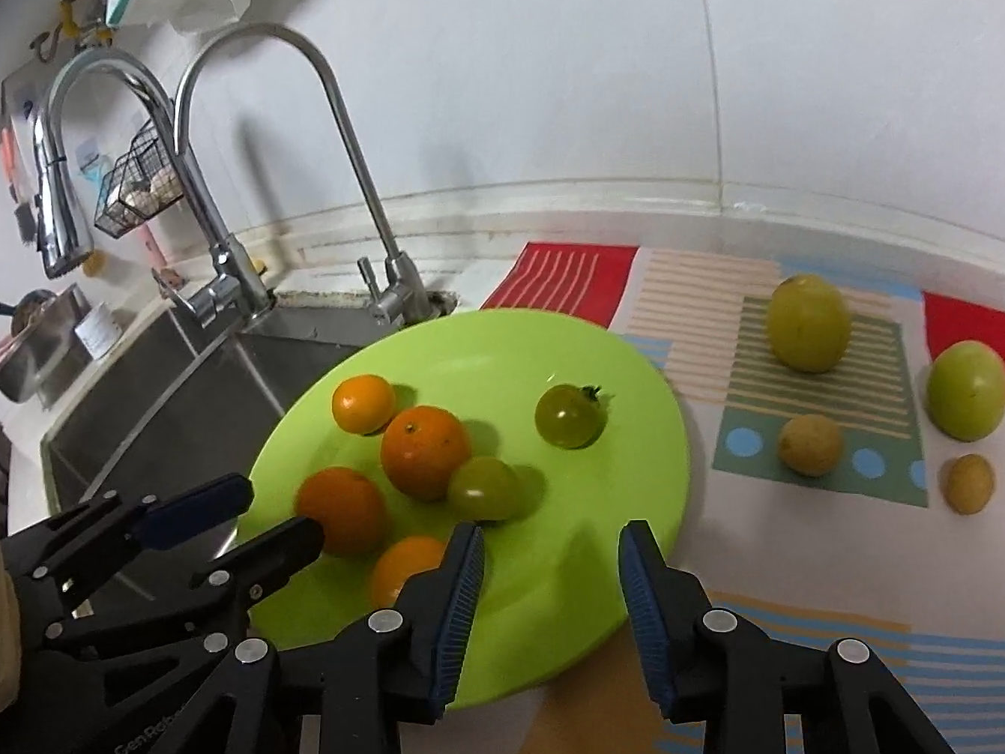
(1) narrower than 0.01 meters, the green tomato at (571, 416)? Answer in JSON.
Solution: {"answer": false}
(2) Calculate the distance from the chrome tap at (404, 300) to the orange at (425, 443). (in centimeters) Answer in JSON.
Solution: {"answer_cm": 17.9}
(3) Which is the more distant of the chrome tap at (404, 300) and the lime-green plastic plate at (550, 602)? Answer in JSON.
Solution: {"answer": "chrome tap"}
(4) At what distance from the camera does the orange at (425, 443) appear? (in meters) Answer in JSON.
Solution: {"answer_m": 0.183}
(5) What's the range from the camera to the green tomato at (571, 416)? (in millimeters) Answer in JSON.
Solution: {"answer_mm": 195}
